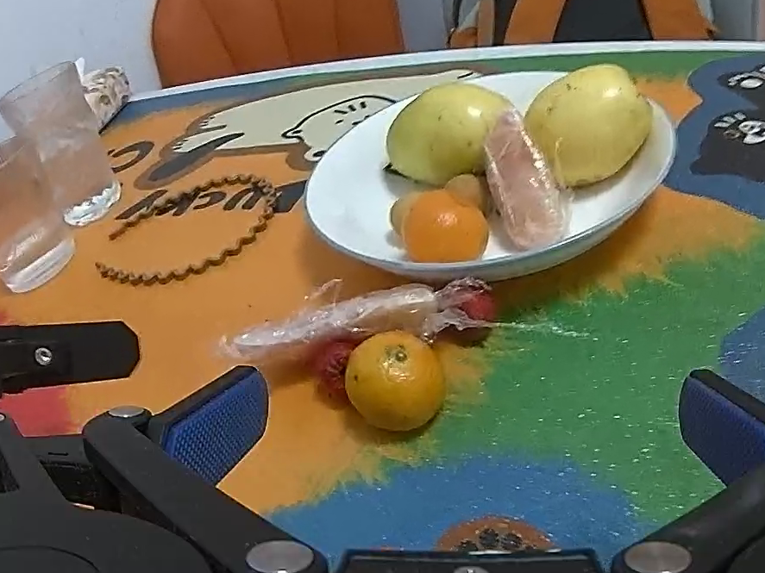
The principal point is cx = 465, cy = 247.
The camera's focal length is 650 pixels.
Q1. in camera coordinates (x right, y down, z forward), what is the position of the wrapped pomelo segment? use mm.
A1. (27, -18, 313)

